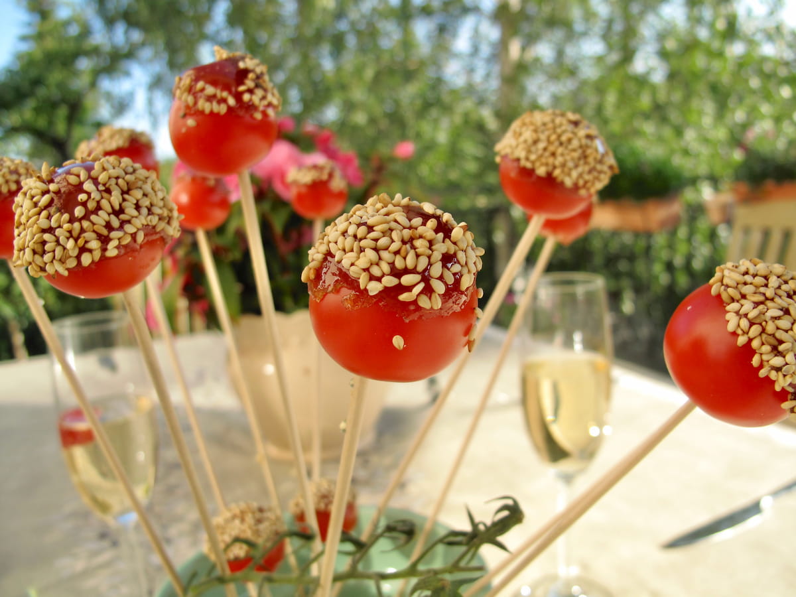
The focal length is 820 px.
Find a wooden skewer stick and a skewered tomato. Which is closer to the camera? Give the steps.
Wooden skewer stick: pixel (273, 337), depth ≈ 19.7 cm
Skewered tomato: pixel (394, 289), depth ≈ 14.6 cm
Comparison: 14.6 < 19.7
Closer to the camera: skewered tomato
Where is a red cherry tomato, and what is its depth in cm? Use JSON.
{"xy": [95, 225], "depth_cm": 15.8}
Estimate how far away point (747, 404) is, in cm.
16.2
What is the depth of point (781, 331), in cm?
15.3
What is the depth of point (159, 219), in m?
0.17
